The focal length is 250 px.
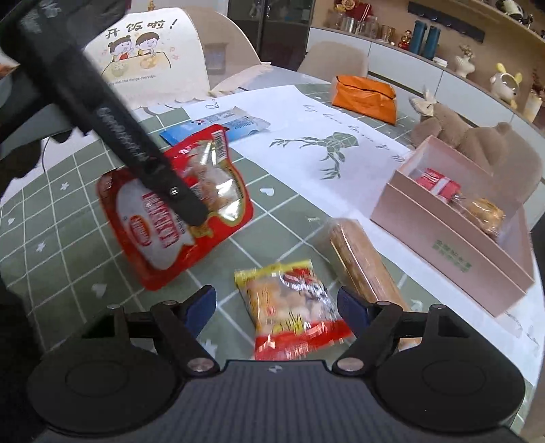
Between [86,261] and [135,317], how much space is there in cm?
16.7

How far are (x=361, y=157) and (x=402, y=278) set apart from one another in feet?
0.706

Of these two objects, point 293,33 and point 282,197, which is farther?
point 293,33

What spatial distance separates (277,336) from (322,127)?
37.2 cm

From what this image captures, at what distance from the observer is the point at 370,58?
108.1 centimetres

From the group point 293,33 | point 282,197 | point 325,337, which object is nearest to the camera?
point 325,337

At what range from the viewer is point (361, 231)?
0.696 ft

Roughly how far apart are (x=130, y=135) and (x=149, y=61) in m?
0.499

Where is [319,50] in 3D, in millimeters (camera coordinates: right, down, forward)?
(236, -965, 1103)

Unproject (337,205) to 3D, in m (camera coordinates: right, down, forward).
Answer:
(0.070, -0.028, 0.280)

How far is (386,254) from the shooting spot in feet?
0.785

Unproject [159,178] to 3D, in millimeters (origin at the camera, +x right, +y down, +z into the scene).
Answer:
(-61, -27, 122)

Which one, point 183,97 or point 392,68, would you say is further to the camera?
point 392,68

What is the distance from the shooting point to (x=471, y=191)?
315 millimetres

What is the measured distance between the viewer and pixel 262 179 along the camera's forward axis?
29.5 centimetres

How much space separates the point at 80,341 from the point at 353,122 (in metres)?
0.529

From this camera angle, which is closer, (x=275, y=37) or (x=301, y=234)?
(x=301, y=234)

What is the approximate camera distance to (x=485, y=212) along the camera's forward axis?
9.59 inches

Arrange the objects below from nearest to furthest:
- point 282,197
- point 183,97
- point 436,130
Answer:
point 282,197 < point 436,130 < point 183,97

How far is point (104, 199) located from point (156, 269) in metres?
0.064

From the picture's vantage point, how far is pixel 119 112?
0.085 metres

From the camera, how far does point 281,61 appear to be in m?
1.485

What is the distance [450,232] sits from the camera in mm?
204
